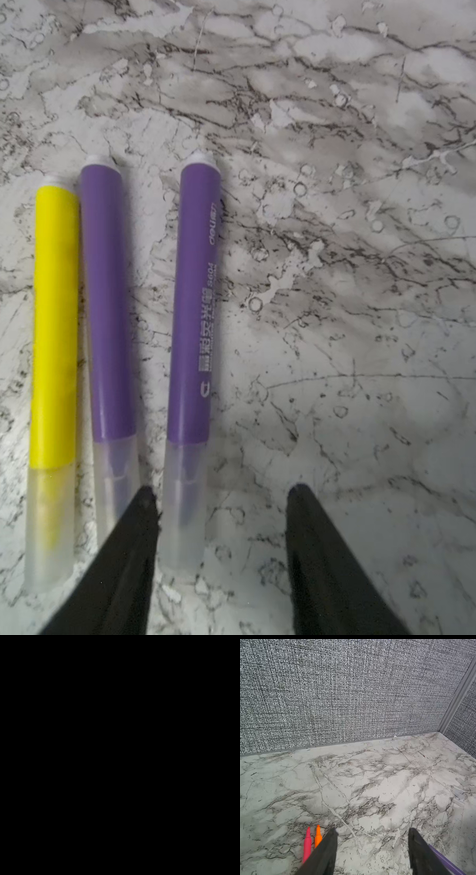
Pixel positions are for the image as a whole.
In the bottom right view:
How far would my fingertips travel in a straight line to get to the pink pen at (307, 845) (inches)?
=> It measures 10.0 in.
